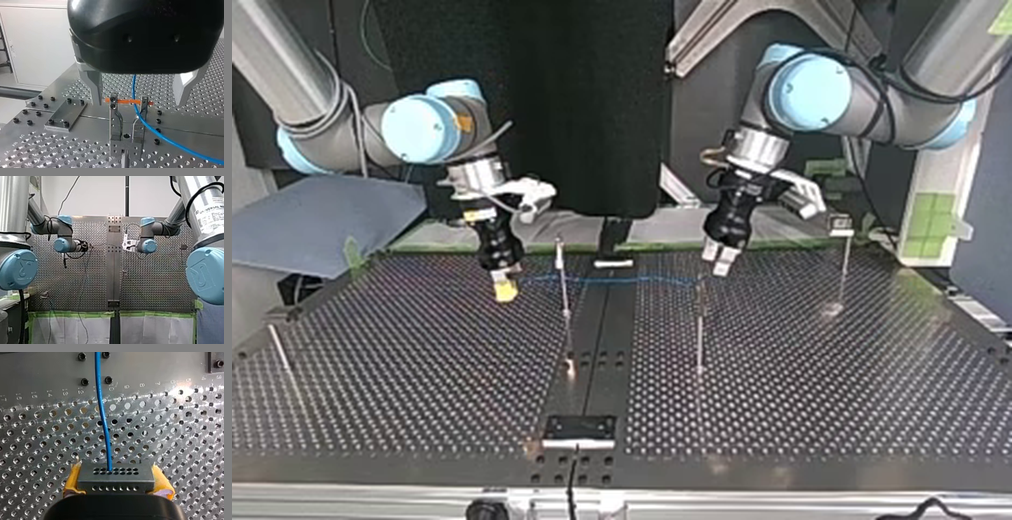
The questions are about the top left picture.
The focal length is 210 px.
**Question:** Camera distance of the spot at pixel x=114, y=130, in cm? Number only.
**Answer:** 19.4

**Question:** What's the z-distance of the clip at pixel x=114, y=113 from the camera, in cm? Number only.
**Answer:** 18.6

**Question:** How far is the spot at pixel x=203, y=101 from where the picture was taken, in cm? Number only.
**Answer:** 48.4

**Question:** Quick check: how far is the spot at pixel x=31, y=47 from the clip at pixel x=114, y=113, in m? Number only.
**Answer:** 1.782

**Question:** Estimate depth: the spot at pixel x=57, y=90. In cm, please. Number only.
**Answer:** 53.2

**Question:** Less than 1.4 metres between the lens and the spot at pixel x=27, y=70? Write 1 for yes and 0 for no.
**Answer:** 0

